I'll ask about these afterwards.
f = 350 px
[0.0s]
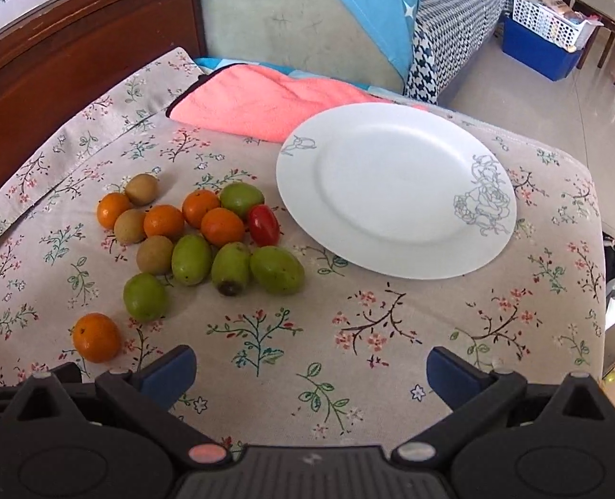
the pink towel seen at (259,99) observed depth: 0.345 m
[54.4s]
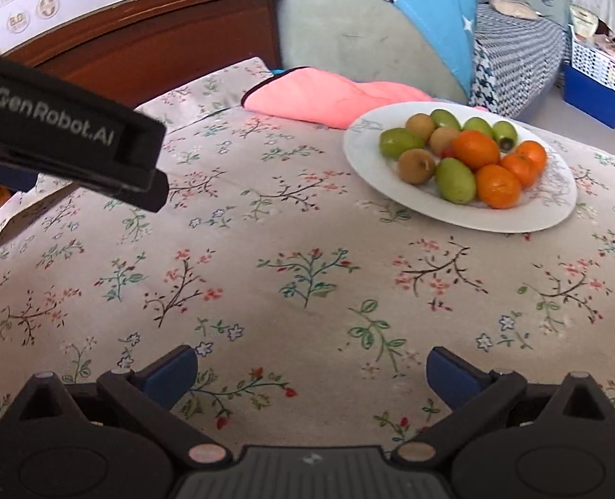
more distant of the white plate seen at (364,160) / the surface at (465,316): The white plate seen at (364,160)
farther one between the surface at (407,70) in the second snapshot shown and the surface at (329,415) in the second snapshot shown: The surface at (407,70) in the second snapshot shown
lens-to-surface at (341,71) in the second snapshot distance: 0.513 m
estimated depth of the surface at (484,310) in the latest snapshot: 0.177 m
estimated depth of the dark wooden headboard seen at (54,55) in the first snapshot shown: 0.279 m
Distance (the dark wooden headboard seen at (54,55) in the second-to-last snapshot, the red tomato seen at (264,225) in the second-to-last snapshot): 0.328 m
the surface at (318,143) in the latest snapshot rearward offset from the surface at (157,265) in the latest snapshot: 0.105 m
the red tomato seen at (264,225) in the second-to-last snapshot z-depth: 0.247 m
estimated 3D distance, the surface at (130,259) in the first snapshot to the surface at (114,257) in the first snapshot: 0.016 m
